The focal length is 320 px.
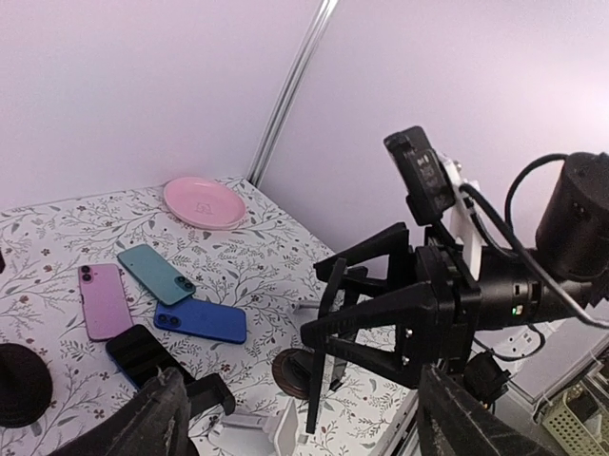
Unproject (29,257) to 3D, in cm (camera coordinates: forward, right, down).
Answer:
(40.3, -44.8, 5.7)

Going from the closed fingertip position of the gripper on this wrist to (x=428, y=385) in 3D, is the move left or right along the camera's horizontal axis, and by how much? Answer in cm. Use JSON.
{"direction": "right", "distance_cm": 3.8}

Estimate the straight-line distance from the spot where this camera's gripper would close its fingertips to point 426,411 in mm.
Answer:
40

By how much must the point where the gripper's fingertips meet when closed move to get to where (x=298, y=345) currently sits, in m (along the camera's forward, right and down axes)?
(0.425, -0.005, 0.152)

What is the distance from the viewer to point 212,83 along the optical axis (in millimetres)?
671

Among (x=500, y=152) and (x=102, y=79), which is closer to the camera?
(x=102, y=79)

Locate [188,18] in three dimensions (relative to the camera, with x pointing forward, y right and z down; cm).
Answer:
(52.3, -22.0, -40.2)

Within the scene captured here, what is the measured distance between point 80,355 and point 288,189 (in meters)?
0.701

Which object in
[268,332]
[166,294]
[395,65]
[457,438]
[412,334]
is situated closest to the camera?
[457,438]

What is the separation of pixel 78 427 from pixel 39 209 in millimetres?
433

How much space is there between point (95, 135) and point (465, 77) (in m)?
0.768

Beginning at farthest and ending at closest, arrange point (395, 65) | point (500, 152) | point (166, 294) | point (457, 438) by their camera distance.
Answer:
point (395, 65) → point (500, 152) → point (166, 294) → point (457, 438)

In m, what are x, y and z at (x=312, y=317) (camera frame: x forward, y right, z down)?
(0.581, 0.021, 0.173)

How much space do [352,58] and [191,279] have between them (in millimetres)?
633

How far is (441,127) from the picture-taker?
644 millimetres

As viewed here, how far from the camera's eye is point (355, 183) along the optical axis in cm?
79.8

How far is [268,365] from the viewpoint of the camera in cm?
46.2

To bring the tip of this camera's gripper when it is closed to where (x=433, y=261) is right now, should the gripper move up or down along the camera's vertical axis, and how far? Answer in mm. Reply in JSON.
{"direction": "up", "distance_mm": 29}

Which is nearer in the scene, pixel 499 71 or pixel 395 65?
pixel 499 71

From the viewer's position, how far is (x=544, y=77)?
48.5 centimetres

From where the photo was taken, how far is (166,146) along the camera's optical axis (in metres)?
0.685

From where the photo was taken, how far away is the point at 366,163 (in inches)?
30.30

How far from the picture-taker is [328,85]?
78.8cm

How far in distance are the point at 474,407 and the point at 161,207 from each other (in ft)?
2.321

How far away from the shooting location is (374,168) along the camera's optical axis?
29.92 inches

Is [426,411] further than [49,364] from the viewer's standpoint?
No

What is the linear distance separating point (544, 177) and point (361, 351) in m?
0.603
